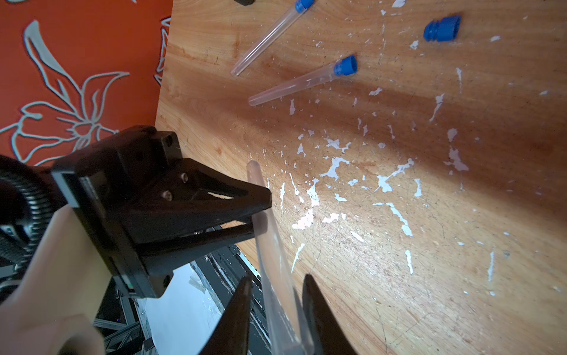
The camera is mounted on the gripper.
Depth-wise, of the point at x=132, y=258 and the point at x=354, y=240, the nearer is the point at x=132, y=258.
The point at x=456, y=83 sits 157 mm from the camera.
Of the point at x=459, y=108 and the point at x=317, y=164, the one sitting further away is the point at x=317, y=164.
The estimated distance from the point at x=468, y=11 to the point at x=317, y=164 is 169 mm.
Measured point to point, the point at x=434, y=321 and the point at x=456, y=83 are 183 mm apart.
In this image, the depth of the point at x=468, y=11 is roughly 153 mm.
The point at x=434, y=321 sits 166 mm from the camera.
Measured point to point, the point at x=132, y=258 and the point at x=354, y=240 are 193 mm apart.
